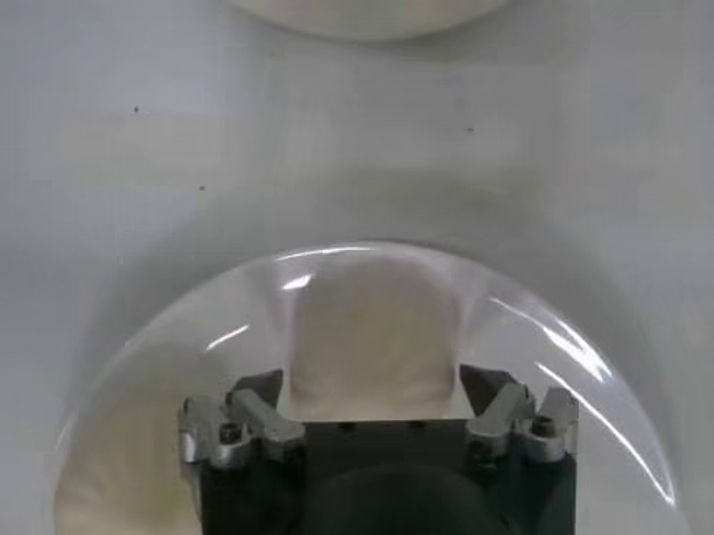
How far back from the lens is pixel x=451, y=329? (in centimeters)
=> 25.1 centimeters
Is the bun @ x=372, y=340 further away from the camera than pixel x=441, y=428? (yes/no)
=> Yes
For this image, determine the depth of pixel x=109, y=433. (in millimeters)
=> 232 millimeters
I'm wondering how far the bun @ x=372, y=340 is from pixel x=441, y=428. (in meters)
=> 0.097 meters
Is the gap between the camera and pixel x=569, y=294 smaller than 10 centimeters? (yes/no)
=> No
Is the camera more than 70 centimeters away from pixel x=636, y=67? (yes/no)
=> No
